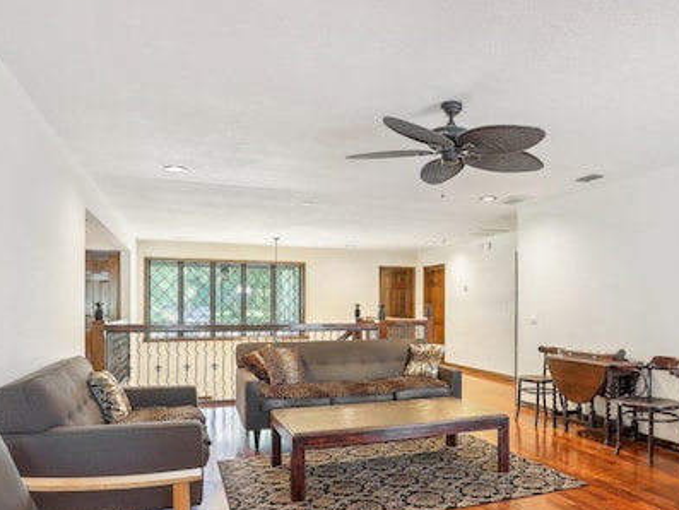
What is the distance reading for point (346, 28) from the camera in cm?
233

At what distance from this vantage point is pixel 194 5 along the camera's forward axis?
7.32 ft

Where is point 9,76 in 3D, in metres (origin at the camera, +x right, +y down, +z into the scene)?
(-1.61, -0.87, 2.91)

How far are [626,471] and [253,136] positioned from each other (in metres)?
3.58

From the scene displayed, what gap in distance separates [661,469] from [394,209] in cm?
399

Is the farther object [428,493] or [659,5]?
[428,493]

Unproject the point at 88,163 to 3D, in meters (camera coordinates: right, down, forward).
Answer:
(-2.01, -0.72, 4.64)

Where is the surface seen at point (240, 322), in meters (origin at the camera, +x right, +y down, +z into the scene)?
(-1.84, 1.31, 10.24)

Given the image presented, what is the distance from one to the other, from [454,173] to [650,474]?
2558mm

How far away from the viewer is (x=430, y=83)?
2803 millimetres

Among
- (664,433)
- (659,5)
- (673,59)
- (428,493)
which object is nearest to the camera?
(659,5)

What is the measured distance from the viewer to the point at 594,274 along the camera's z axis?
4982 mm

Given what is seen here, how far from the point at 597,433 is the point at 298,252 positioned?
7.11 metres

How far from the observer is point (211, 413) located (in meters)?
5.89

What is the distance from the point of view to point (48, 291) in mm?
3479

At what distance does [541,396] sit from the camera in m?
5.55

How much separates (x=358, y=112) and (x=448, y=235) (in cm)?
566

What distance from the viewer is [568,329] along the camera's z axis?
5257 millimetres

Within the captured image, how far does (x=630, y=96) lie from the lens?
287cm

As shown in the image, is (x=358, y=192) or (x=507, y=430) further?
(x=358, y=192)

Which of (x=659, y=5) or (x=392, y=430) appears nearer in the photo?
(x=659, y=5)

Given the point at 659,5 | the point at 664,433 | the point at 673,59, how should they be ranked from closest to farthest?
the point at 659,5, the point at 673,59, the point at 664,433

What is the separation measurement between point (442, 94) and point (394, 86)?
283 millimetres
